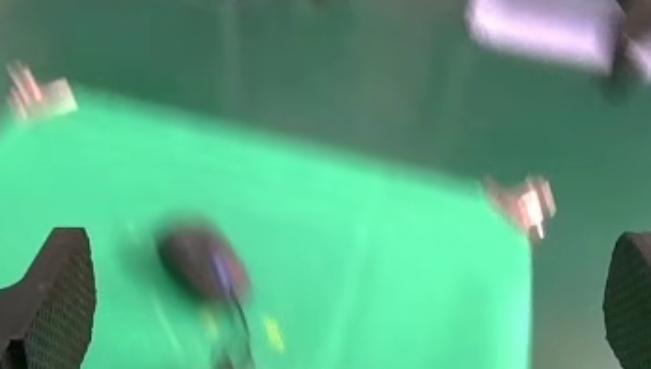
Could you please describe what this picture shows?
It is a blurry view from a gripper's camera of a bright green surface with a dark rounded object and a thin dark cord on it, and pale clip-like pieces at its corners.

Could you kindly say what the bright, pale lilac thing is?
It is a blurry, elongated pale lilac object that I can't identify for certain.

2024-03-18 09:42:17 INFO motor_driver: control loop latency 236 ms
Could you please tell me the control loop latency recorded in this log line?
236 ms

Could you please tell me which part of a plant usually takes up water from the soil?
The roots

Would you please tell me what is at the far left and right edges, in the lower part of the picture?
Those are the dark, textured fingers of the gripper.

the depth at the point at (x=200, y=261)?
72.1 cm

